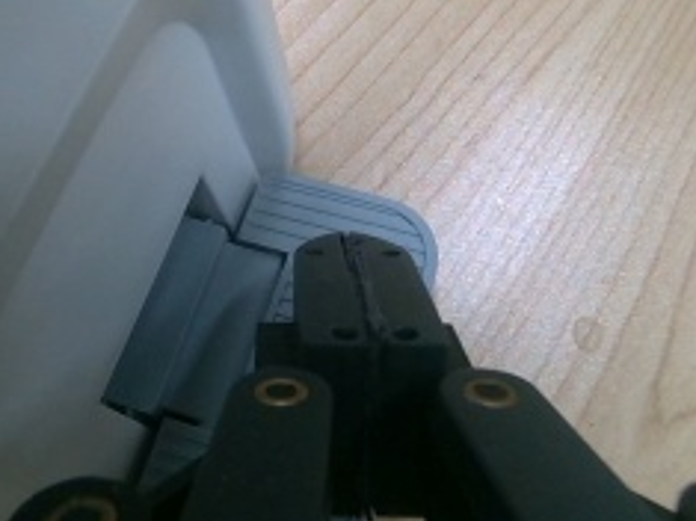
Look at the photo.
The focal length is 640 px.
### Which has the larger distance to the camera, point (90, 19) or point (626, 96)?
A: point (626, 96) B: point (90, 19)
A

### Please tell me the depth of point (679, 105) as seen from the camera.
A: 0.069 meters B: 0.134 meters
B

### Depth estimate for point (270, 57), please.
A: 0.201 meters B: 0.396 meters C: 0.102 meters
C

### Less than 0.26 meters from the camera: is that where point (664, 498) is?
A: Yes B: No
A

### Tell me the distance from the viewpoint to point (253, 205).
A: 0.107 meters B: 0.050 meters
A

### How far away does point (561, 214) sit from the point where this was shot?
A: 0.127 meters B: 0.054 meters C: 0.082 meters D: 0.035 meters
A

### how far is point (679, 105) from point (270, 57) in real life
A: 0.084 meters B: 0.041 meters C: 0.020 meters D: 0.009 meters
A

